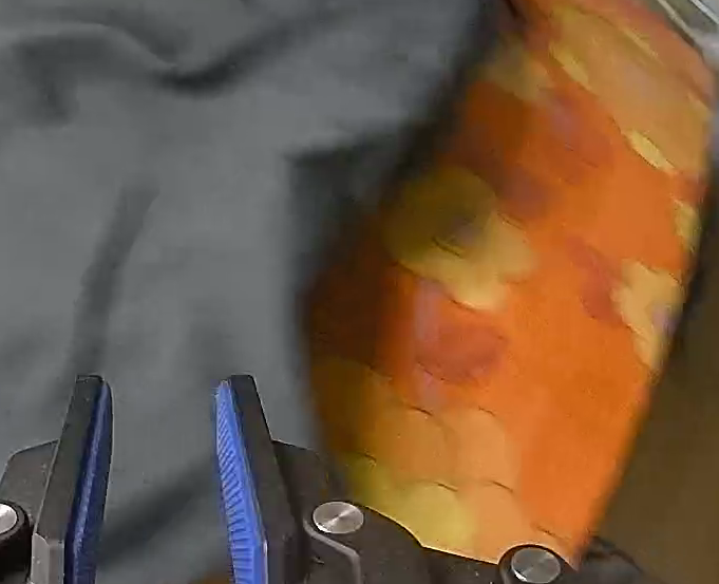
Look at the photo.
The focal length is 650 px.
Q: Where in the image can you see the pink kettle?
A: I can't see the pink kettle here.
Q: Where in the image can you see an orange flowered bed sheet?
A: (515, 245)
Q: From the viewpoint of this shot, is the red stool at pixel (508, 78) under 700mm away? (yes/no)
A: I can't answer that: there isn't a red stool in the photo.
